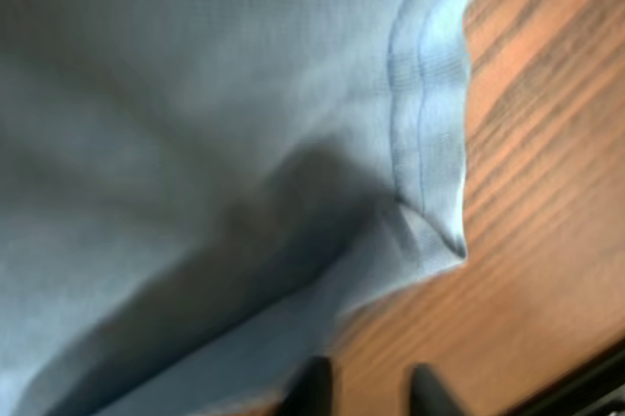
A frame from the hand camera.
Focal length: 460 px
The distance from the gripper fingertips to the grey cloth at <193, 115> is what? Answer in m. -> Approx. 0.062 m
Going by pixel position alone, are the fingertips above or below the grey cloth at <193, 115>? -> Below
